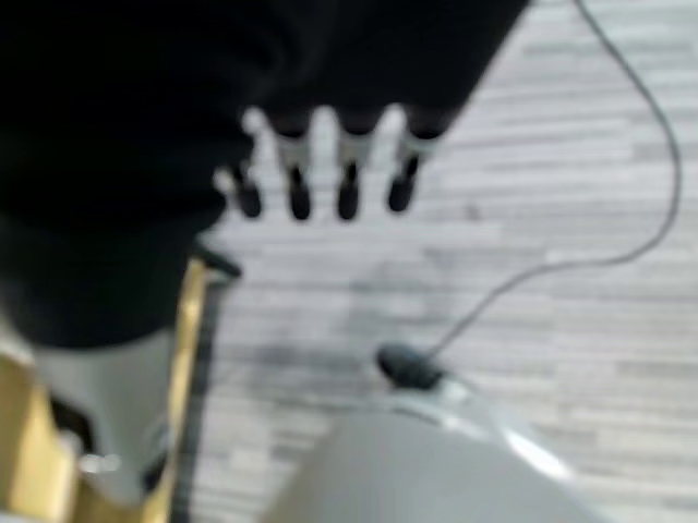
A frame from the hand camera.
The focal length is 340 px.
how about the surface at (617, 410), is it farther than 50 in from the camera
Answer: no
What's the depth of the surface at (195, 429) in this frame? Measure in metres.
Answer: I'd estimate 0.695 m.
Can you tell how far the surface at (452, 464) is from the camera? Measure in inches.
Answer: Looks like 8.7 in.
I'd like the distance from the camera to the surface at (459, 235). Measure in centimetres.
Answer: 64.9 cm or so.
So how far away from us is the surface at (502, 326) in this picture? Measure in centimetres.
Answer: 60.0 cm.
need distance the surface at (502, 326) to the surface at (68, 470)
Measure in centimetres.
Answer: Just about 64.7 cm.
